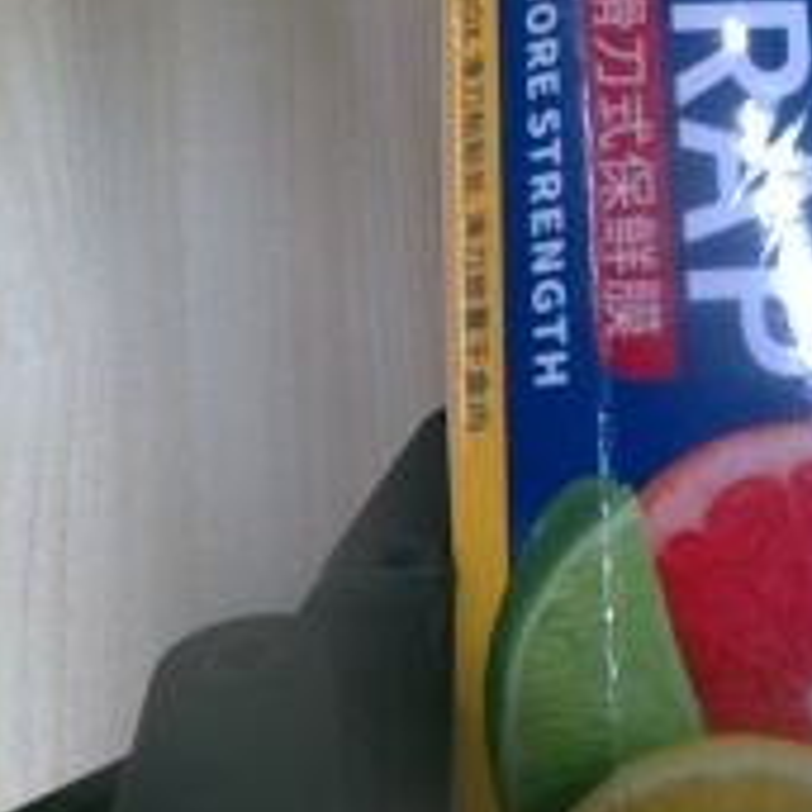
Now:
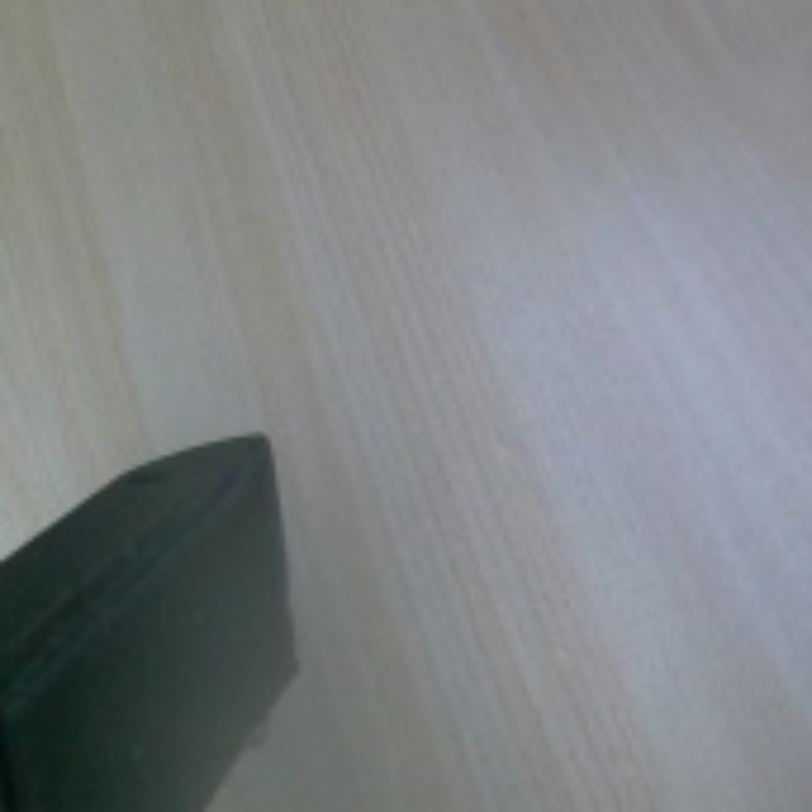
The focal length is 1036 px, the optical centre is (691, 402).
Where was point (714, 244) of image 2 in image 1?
hidden
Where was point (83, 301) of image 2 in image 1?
[152, 156]
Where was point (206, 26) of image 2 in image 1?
out of view
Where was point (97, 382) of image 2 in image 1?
[149, 239]
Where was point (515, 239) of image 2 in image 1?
hidden
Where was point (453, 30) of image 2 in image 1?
out of view
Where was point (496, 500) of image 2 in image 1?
hidden
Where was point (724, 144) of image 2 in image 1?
hidden
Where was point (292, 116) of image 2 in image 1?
[383, 11]
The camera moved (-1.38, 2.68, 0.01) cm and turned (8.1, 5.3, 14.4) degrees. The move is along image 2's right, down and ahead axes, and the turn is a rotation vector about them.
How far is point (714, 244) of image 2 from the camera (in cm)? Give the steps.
In image 1: hidden, so can't triangulate
Depth: about 18.7 cm
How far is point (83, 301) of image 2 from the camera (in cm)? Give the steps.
In image 1: (152, 156)
Lens distortion: small
Without the rotation = (152, 156) rotated by (-8.1, -5.3, -14.4) degrees = (5, 454)
Disparity in y = 454 - 301 = 153 px
Pixels from centre = 454 - 402 = 52 px
Depth = (focal length * move down - pixels from centre * move ahead) / disparity = (1036 * 2.68 - 52 * 0.01) / 153 = (2776.48 - 0.52) / 153 = 2775.96 / 153 = 18.1 cm
